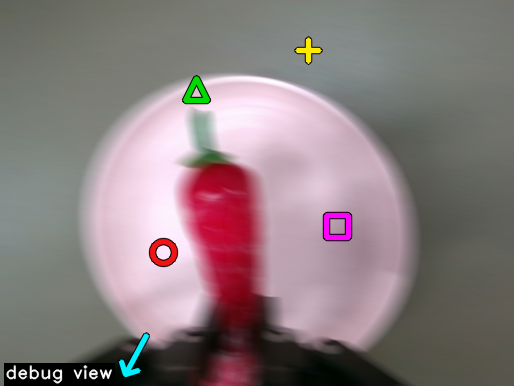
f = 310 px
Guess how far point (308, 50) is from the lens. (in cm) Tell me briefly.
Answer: That's 17.7 centimetres.
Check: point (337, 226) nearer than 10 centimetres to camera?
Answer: Nope
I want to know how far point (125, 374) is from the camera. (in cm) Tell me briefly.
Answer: About 10.1 centimetres.
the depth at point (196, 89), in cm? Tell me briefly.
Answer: The depth is 16.8 centimetres.
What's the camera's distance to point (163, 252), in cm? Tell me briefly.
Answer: 21.1 centimetres, roughly.
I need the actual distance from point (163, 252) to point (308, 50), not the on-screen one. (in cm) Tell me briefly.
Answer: approx 15.7 centimetres
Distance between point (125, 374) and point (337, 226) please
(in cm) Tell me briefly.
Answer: Around 13.6 centimetres, point to point.
